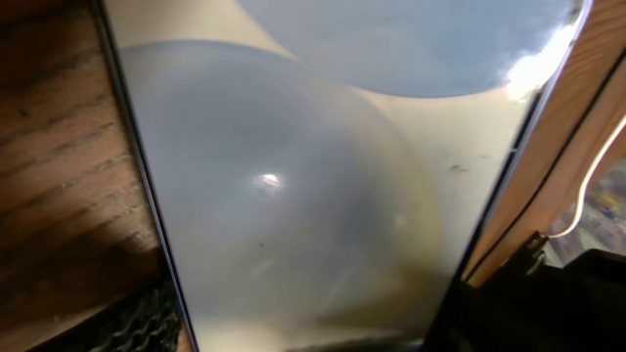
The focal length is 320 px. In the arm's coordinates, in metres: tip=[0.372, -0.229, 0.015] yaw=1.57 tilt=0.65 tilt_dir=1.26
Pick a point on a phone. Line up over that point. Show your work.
Phone: at (334, 115)
Going straight down, the gripper lands at: (310, 288)
Gap right in the image: about 0.013 m
Gap up in the image: about 0.050 m
Image right, in the arm's axes = (cos(yaw), sin(yaw)) = (cos(1.57), sin(1.57)) = (0.001, 1.000)
Image up, in the arm's axes = (-sin(yaw), cos(yaw)) = (-1.000, 0.001)
Move = gap right * image right + gap up * image up = 0.013 * (0.001, 1.000) + 0.050 * (-1.000, 0.001) = (-0.050, 0.013) m
Target = tip + move = (0.372, -0.229) + (-0.050, 0.013) = (0.322, -0.216) m
Distance to move = sqrt((-0.050)^2 + 0.013^2) = 0.052 m
Lined up already (within 0.02 m)? 0.052 >= 0.02, so no
